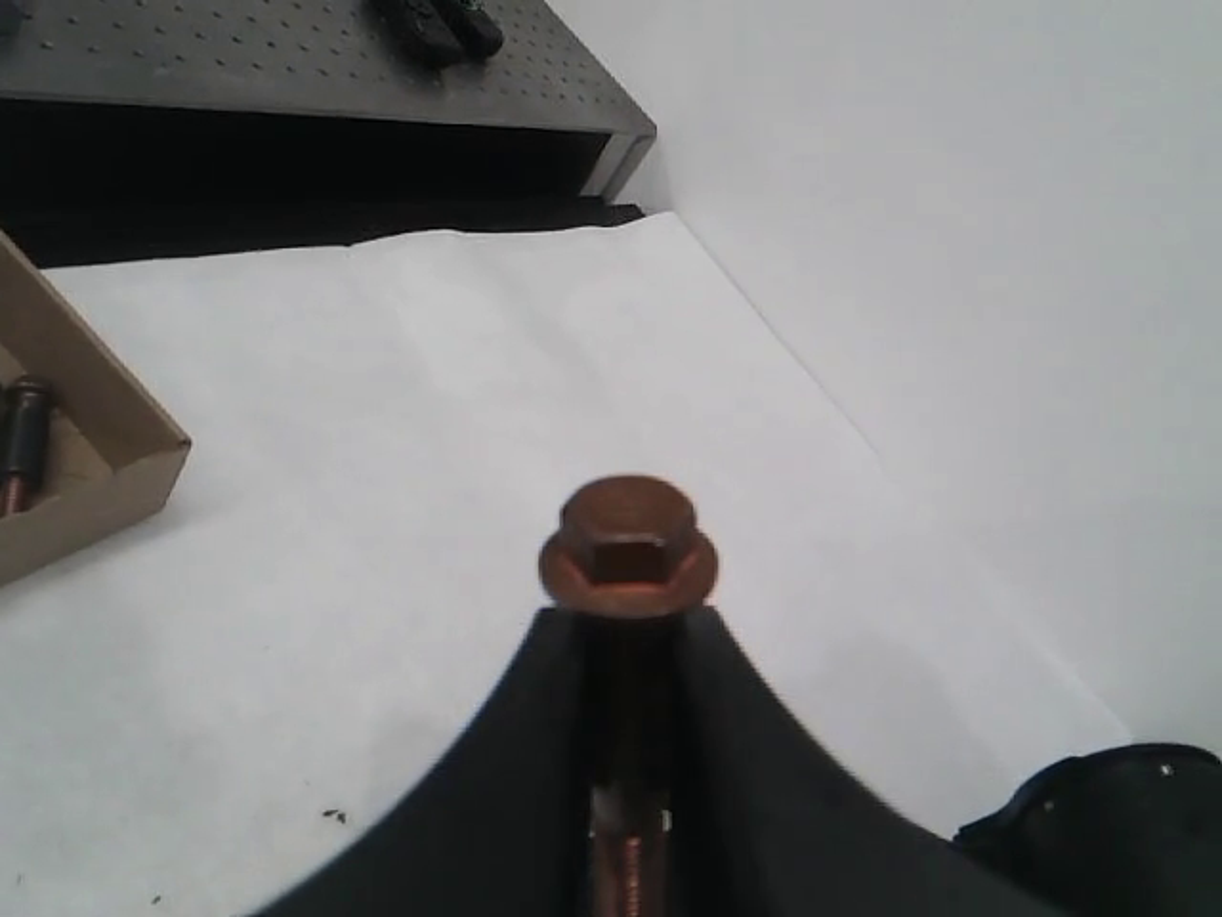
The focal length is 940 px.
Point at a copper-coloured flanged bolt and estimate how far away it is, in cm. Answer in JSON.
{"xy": [631, 554], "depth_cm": 10.3}
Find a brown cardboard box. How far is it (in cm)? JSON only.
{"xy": [121, 449], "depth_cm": 41.3}
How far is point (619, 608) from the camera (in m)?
0.102
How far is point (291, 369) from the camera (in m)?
0.517
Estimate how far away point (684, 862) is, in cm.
9.7
